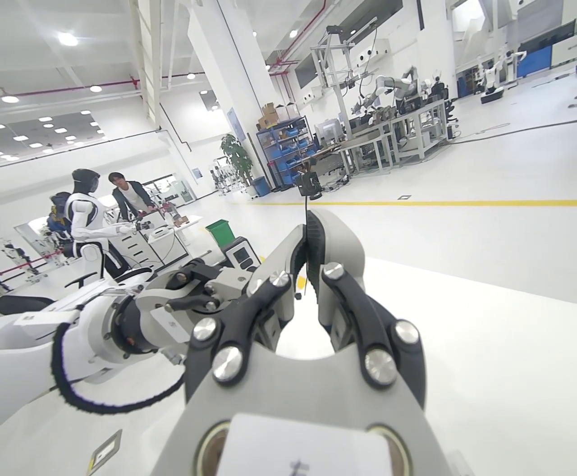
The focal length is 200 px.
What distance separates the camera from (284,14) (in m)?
4.753

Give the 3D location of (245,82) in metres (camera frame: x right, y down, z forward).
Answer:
(-1.175, -2.746, 3.933)

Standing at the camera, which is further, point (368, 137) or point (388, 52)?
point (388, 52)

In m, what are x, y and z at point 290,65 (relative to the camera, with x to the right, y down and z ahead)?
(-0.453, -4.673, 5.949)

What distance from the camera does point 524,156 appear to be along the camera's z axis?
2206mm

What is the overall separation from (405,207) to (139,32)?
234.86 inches

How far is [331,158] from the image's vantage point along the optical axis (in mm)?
4225

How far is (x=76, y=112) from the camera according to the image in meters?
4.844

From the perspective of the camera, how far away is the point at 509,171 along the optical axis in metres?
2.034

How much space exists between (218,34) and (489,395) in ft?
16.929

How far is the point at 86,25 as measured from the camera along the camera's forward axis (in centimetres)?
349.1

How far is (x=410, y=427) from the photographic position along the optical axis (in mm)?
48

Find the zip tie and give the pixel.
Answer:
(305, 204)

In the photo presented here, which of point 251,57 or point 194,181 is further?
point 194,181

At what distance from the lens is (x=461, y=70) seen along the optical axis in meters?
4.902

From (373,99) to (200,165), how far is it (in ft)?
16.724

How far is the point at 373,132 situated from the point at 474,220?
2.663 m
